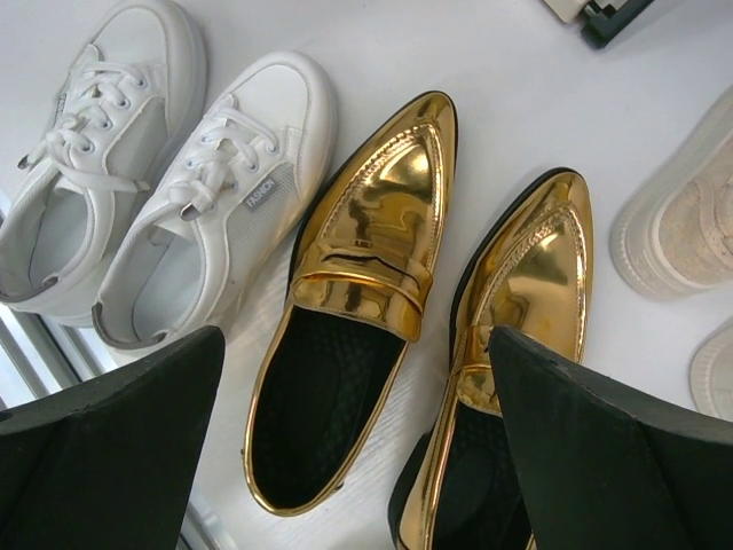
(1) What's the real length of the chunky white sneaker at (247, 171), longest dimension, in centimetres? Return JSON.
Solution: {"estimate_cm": 22.2}
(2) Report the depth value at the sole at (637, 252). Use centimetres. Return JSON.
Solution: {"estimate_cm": 31.7}
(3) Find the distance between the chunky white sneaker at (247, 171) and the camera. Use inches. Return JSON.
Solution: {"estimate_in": 11.3}
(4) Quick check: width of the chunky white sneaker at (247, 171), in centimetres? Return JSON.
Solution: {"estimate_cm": 8.2}
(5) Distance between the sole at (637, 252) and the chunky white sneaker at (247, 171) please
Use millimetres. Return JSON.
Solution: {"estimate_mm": 275}
